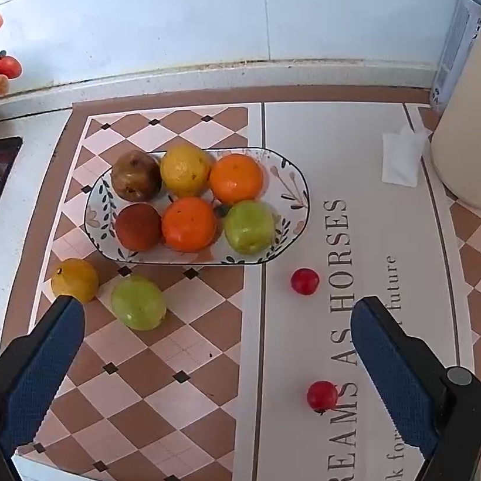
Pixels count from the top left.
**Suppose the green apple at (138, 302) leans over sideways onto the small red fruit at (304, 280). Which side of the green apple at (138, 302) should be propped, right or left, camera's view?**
right

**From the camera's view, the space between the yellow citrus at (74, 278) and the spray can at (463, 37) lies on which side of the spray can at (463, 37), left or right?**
left

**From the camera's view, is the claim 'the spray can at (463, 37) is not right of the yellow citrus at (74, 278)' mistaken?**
yes

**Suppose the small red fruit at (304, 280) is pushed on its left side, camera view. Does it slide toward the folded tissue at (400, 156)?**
yes

